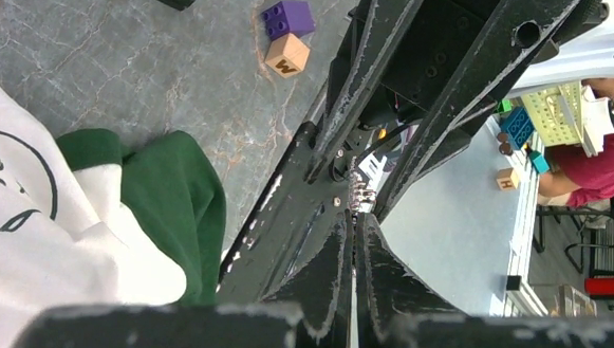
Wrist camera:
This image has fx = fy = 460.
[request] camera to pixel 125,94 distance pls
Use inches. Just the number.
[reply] 14.6
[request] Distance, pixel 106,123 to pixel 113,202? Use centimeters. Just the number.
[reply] 11.7
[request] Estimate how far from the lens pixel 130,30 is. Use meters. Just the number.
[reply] 0.382
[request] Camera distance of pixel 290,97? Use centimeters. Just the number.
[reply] 49.3
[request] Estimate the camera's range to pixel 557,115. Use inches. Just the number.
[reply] 35.8
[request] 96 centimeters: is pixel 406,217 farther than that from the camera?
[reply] no
